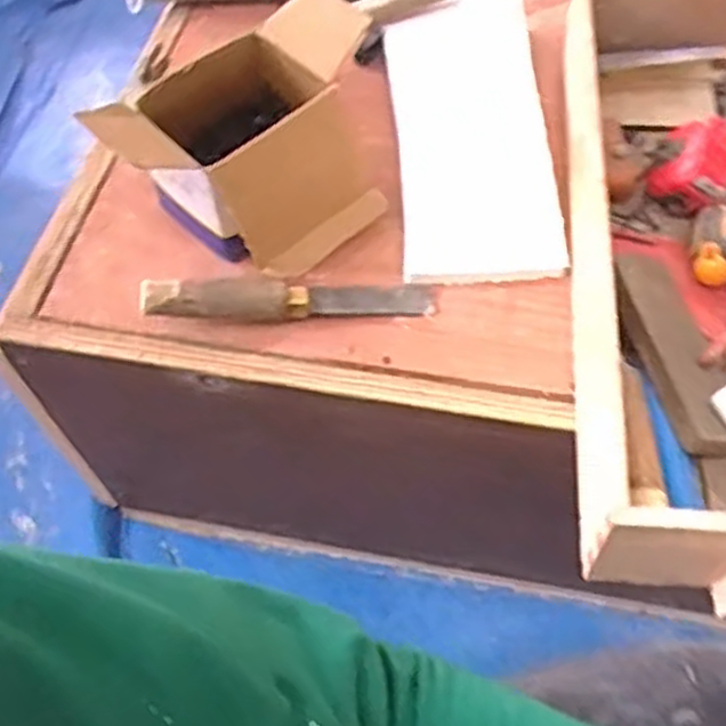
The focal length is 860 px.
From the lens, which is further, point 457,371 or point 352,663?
point 457,371

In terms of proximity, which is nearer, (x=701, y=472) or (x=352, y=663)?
(x=352, y=663)

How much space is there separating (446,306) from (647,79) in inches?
10.55

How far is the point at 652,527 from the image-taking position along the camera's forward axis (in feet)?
1.49

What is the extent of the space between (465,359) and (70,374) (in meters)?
0.31

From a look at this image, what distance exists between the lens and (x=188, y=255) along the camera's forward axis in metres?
0.67

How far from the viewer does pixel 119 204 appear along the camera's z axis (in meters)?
0.70

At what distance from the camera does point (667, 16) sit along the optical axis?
26.91 inches

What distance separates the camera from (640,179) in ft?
2.10

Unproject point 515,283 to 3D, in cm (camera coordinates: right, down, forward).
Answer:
(11.3, -5.9, 63.0)

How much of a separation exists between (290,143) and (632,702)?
418 mm

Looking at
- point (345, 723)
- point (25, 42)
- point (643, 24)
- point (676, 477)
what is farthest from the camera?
point (25, 42)

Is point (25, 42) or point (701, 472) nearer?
point (701, 472)

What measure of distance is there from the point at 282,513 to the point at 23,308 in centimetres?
33.4

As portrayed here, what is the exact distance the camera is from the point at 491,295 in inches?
24.77

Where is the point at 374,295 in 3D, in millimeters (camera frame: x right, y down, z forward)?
(9, -50, 632)

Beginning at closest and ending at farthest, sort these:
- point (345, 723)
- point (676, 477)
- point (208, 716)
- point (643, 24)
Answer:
point (208, 716) < point (345, 723) < point (676, 477) < point (643, 24)

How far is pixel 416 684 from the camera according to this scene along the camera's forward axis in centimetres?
33.1

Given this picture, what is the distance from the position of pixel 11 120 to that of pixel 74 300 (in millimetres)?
684

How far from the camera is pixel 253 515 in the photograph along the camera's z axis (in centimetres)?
86.5

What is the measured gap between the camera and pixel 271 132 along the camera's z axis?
59.3cm

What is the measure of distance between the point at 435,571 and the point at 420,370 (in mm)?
330

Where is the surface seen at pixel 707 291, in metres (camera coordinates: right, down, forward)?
(0.249, -0.052, 0.611)
